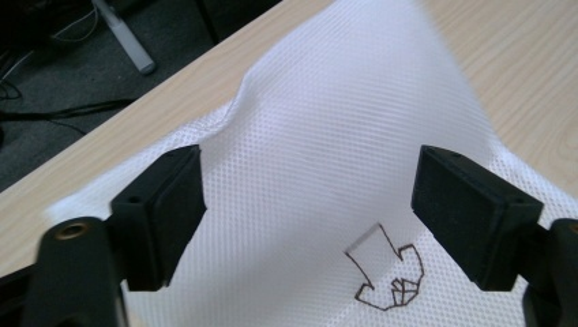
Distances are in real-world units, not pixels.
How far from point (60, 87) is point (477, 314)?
66.96 inches

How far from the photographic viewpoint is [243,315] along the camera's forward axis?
22.9 cm

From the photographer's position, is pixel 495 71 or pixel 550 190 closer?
pixel 550 190

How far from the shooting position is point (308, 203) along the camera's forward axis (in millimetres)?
234

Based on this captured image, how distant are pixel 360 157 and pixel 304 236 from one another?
0.077 metres

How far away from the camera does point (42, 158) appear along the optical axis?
1.202 m

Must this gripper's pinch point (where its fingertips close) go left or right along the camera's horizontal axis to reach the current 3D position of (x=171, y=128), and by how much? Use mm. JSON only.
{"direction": "left", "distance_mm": 138}

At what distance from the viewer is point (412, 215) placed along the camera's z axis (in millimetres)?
248

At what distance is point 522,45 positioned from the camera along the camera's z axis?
312mm

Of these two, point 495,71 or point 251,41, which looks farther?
point 251,41

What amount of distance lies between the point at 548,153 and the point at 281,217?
24.1cm

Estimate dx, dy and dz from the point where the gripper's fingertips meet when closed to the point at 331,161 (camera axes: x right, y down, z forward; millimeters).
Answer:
(24, -4, 123)

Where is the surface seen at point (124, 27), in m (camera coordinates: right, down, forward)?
(-0.777, -0.643, 1.388)

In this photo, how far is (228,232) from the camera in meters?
0.230

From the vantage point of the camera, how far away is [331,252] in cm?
23.9

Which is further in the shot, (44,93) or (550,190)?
(44,93)

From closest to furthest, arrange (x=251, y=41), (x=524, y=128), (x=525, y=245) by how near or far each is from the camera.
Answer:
(x=525, y=245), (x=524, y=128), (x=251, y=41)

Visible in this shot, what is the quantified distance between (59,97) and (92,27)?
436mm

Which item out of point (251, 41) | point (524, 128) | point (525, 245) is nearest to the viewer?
point (525, 245)

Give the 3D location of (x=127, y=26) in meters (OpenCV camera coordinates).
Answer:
(-0.770, -0.654, 1.398)

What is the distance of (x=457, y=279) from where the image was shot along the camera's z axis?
0.224 metres

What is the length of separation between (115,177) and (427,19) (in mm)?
384

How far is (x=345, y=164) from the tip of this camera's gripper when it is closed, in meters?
0.128

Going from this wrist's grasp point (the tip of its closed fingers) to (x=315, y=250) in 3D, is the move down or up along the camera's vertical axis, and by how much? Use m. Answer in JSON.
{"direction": "down", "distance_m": 0.067}

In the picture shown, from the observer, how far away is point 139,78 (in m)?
1.309

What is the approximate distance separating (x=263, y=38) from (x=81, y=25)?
1.662 meters

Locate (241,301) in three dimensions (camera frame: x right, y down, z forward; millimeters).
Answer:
(-37, 108, 230)
